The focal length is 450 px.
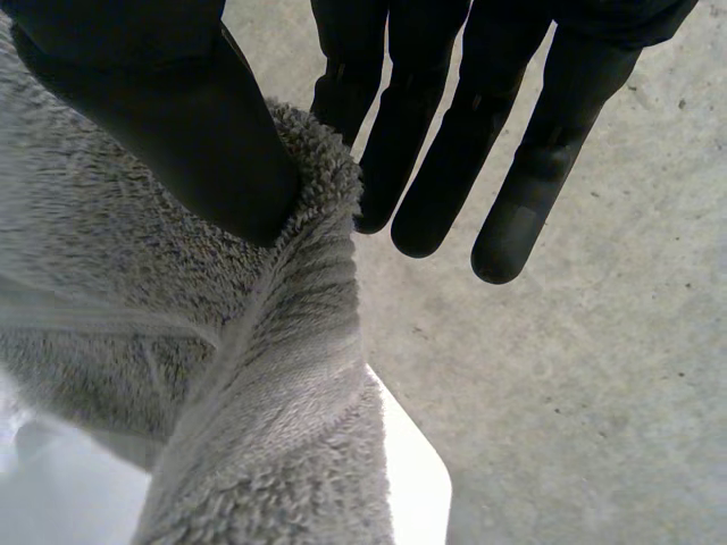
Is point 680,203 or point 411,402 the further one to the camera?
point 411,402

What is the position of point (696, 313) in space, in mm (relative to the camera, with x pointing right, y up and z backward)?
(478, -64, -628)

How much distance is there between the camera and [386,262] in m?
0.74

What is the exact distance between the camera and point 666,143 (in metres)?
0.60

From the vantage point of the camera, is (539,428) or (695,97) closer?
(695,97)

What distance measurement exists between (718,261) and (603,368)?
0.21 m

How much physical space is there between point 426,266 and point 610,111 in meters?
0.34

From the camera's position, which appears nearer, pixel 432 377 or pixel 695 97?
pixel 695 97

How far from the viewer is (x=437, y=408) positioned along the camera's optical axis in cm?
76.2

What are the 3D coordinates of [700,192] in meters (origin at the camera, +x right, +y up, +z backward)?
(0.463, 0.104, -0.602)

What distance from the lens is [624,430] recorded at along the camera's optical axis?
682 millimetres

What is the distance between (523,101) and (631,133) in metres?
0.15

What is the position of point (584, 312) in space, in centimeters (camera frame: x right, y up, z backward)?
(33.8, -6.6, -67.0)

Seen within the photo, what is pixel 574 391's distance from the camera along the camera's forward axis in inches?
27.30

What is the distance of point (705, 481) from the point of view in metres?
0.66

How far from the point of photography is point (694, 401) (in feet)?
2.13

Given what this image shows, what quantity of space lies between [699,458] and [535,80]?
1.992ft

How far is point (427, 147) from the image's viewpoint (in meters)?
0.69

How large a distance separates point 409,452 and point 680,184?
0.55 meters

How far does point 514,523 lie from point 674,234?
1.751ft

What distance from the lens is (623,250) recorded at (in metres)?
0.64
